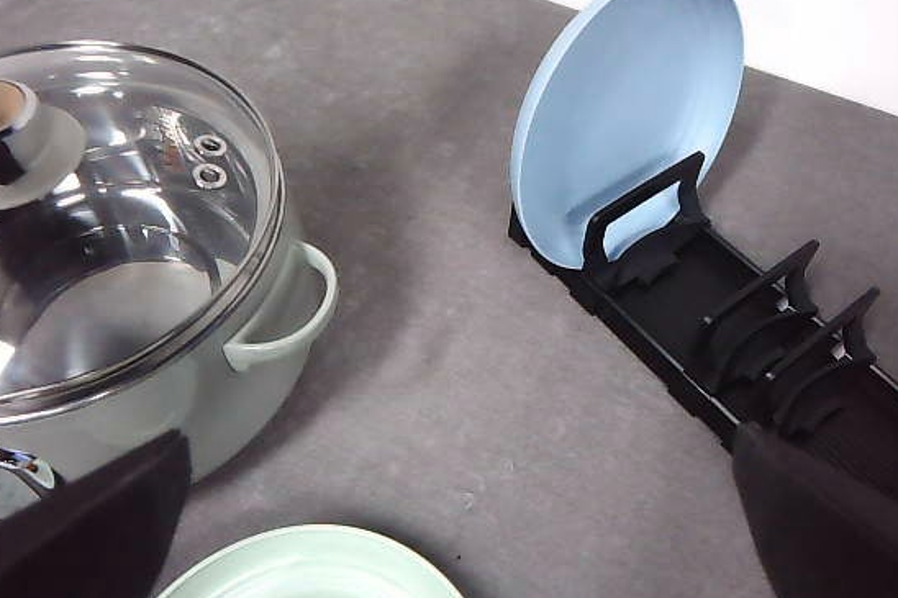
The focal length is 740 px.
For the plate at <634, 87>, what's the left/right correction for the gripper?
0.117 m to the right

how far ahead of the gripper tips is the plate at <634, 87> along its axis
0.403 m

